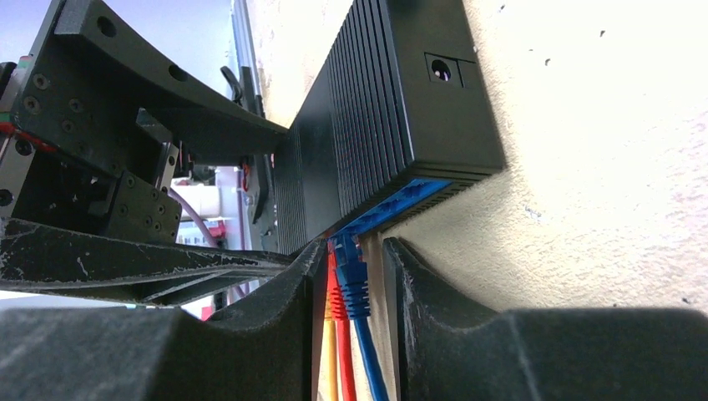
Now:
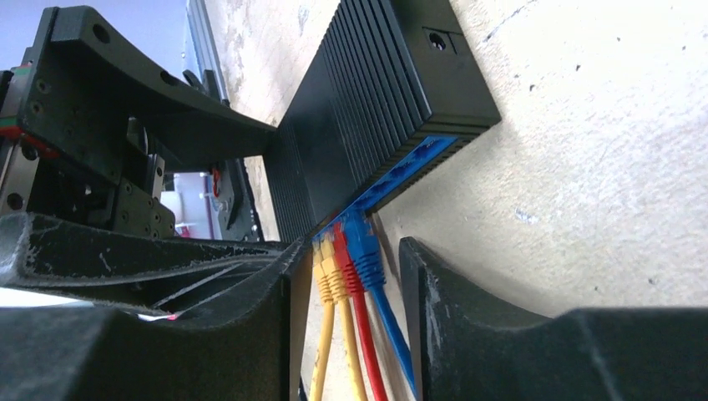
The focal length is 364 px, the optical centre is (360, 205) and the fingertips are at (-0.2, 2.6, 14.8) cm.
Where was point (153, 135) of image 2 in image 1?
[164, 126]
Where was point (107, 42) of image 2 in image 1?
[112, 35]
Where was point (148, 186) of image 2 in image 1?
[157, 176]
